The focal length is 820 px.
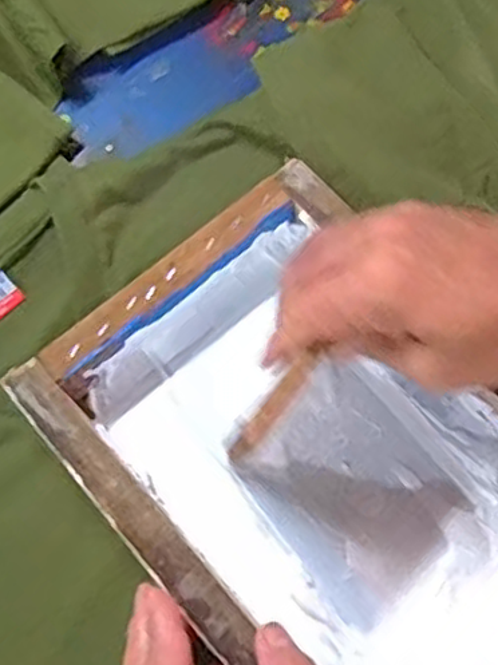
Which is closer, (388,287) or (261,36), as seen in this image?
(388,287)

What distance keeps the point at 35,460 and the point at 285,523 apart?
155 millimetres

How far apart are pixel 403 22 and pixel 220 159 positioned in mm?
164

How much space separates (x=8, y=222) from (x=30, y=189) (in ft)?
0.086

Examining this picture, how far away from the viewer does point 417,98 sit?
0.534 m

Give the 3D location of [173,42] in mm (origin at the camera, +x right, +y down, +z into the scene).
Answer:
(-56, -216, 591)

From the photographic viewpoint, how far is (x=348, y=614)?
18.53 inches

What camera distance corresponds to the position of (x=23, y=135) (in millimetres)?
548

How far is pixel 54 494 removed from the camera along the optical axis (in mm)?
505

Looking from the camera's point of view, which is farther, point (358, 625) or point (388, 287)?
point (358, 625)

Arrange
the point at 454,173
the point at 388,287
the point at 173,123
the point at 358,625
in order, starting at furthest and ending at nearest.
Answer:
the point at 173,123, the point at 454,173, the point at 358,625, the point at 388,287

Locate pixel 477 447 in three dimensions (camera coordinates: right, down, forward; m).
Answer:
(0.135, 0.067, 0.491)

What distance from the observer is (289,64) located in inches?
21.62

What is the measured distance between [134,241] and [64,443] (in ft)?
0.479

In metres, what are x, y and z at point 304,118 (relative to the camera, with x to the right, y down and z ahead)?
(0.037, -0.143, 0.536)

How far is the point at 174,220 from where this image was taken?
1.794ft

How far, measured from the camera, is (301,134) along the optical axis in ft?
1.751

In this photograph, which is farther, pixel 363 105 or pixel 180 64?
pixel 180 64

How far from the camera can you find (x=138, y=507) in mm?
451

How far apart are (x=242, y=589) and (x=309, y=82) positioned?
12.68 inches

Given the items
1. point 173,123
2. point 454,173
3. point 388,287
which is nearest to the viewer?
point 388,287

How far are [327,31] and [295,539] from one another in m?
0.340

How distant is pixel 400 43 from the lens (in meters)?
0.551
